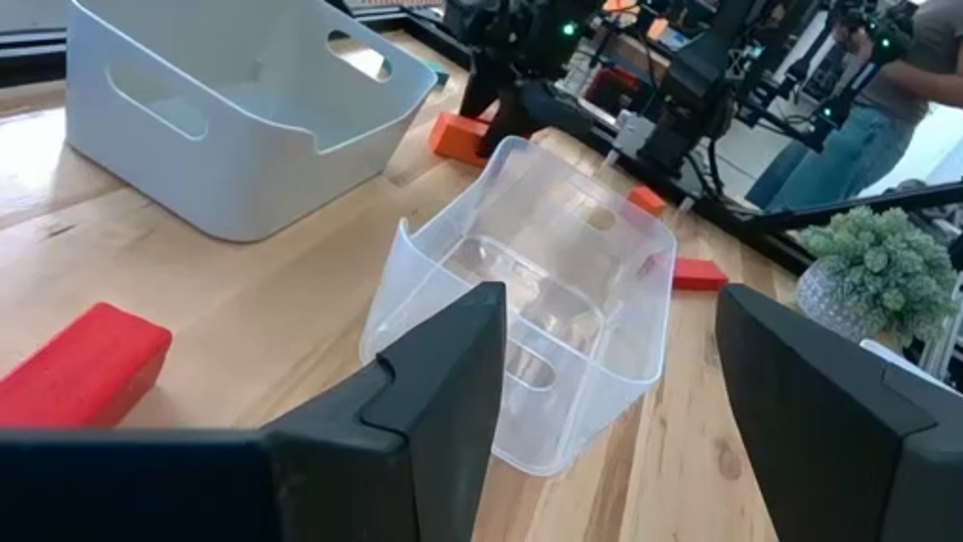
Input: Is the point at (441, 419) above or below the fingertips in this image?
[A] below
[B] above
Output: A
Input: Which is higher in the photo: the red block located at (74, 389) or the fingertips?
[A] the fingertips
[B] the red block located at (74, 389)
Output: A
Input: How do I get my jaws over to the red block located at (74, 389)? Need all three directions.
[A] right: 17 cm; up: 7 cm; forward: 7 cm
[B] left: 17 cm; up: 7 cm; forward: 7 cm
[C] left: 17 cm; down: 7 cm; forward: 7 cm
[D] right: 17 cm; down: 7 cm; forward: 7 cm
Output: C
